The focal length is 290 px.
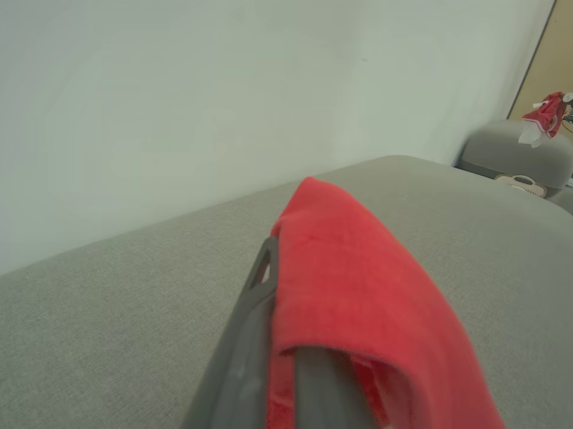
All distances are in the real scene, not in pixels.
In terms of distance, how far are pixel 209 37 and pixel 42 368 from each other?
1.200 ft

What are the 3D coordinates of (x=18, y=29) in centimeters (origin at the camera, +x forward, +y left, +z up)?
(25.1, 23.2, 16.1)

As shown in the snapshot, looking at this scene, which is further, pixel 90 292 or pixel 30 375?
pixel 90 292

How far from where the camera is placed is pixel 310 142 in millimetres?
541

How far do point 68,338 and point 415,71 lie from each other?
0.751 m

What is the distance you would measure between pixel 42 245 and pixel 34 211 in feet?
0.147

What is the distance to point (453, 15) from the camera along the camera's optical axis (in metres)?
0.675

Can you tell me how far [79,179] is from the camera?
33.8cm

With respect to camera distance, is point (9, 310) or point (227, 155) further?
point (227, 155)

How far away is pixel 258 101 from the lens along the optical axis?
1.449ft

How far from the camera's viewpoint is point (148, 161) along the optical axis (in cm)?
37.9

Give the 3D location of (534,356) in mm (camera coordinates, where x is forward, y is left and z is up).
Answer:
(196, -185, -105)

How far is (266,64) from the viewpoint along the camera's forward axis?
1.384 ft

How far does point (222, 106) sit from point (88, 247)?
0.245m

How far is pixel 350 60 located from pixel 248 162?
0.828 feet

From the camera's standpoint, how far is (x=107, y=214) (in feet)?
1.225

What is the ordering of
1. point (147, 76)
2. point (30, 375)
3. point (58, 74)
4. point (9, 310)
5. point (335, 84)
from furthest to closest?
1. point (335, 84)
2. point (147, 76)
3. point (58, 74)
4. point (9, 310)
5. point (30, 375)

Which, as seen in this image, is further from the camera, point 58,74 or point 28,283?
point 58,74

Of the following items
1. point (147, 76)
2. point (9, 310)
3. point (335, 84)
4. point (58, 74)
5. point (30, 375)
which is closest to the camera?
point (30, 375)

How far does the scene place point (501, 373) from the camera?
0.597ft

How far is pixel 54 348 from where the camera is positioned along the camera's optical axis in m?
0.179

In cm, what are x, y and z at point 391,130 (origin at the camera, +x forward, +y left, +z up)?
(69.8, -25.1, 19.9)

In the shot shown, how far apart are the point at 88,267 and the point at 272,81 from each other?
0.343 meters
